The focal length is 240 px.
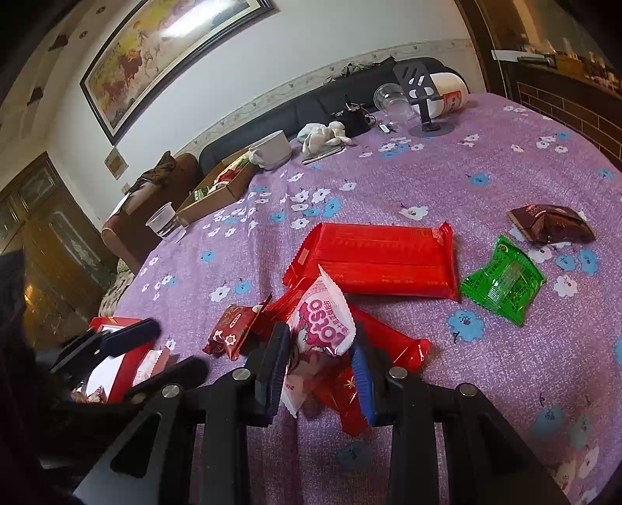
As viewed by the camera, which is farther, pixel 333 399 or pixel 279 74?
pixel 279 74

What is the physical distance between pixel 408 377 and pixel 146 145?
247.5cm

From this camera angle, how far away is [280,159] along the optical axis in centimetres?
47.2

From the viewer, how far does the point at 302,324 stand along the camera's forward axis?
0.115 meters

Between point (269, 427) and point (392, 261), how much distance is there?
131 millimetres

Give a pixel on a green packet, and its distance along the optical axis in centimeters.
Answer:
(504, 280), 10.6 centimeters

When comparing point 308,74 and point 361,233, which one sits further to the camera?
point 308,74

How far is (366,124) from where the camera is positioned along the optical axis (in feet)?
1.384

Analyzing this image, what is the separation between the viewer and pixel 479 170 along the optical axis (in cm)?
20.2

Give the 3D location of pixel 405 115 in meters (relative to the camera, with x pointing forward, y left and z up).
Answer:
(0.400, -0.185, 0.317)

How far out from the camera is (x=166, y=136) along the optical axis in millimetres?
1525

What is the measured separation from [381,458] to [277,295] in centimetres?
15.0

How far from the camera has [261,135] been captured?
1.333 meters

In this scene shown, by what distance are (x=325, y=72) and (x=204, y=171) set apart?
3.635ft

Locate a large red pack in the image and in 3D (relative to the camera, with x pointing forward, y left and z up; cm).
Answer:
[377,259], at (14.9, -3.9, 0.5)

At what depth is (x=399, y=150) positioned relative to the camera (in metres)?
0.306

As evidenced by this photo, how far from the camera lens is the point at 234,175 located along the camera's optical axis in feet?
1.593

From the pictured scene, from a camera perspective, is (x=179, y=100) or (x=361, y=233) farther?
(x=179, y=100)

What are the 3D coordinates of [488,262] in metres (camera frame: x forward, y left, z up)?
(0.125, -0.111, 0.003)

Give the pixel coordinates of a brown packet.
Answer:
(552, 227)
